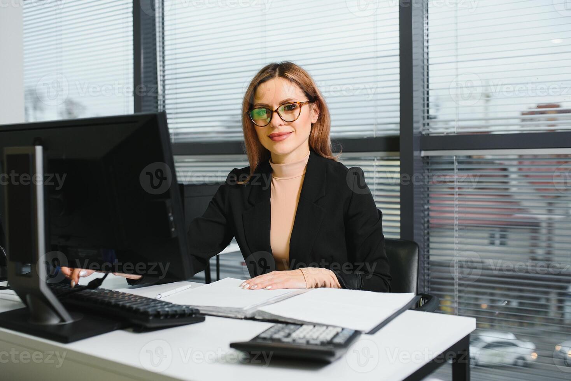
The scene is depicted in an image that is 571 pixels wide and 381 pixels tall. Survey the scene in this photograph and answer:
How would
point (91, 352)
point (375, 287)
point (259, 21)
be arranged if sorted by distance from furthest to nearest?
1. point (259, 21)
2. point (375, 287)
3. point (91, 352)

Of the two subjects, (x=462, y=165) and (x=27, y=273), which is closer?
(x=27, y=273)

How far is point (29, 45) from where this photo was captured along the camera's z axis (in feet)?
12.7

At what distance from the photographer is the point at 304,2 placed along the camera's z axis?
2787mm

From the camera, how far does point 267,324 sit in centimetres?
105

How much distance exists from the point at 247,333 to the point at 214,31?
2484 mm

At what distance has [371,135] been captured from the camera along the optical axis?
2.62 m

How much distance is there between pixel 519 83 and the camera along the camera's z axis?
223cm

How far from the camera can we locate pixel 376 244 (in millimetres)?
1629

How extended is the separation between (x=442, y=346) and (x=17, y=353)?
88 cm

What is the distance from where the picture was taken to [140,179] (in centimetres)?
98

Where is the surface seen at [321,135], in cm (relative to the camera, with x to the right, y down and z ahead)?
(13, -20, 187)

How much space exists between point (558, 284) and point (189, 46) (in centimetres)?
246

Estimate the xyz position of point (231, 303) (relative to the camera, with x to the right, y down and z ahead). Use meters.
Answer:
(-0.12, 0.26, 1.13)

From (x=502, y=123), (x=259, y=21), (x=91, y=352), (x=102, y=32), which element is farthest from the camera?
(x=102, y=32)

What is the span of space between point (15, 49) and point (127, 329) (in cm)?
255

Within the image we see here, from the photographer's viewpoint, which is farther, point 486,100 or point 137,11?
point 137,11

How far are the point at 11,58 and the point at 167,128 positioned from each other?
8.15 feet

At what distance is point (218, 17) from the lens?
3.08 meters

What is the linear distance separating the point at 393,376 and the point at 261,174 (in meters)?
1.14

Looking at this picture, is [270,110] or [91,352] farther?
[270,110]

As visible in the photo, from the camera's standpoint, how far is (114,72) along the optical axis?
345 cm

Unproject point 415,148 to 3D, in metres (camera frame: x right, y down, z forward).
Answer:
(0.62, -0.20, 2.38)
